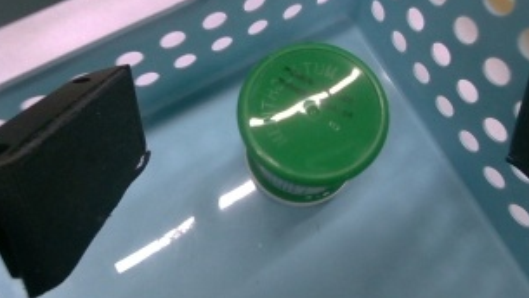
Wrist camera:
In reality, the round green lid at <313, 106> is 1.5 inches wide.
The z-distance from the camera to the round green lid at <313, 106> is 3.9 inches.
